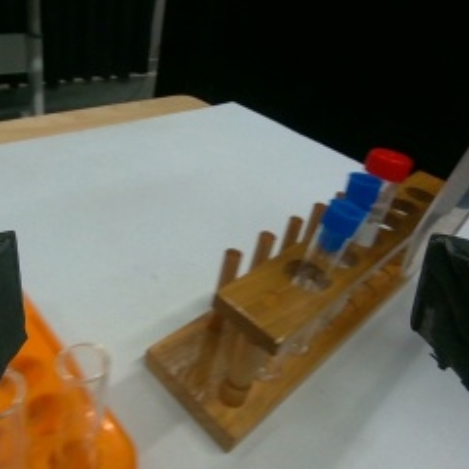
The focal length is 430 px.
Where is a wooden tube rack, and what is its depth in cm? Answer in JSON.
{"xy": [227, 391], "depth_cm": 21.4}
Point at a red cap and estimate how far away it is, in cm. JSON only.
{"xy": [389, 163], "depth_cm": 21.0}
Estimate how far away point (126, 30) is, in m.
2.435
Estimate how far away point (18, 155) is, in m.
0.424
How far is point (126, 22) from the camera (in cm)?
240.9
